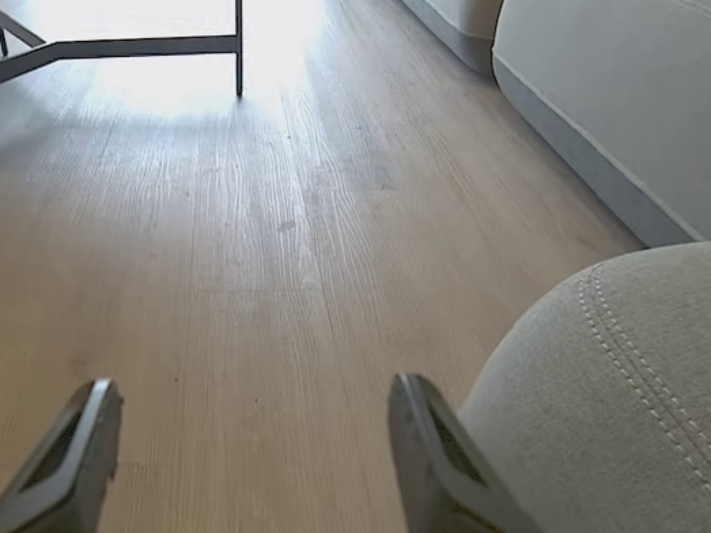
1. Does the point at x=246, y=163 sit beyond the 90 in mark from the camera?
nope
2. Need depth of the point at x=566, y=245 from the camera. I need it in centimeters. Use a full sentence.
The point at x=566, y=245 sits 101.8 cm from the camera.
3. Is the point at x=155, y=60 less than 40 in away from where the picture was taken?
nope
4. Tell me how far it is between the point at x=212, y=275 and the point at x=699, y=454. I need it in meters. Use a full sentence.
The actual distance between the point at x=212, y=275 and the point at x=699, y=454 is close to 0.721 m.
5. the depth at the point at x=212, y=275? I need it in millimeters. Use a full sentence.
The depth of the point at x=212, y=275 is 901 mm.
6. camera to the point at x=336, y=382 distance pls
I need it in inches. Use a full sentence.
In this image, the depth of the point at x=336, y=382 is roughly 29.4 in.
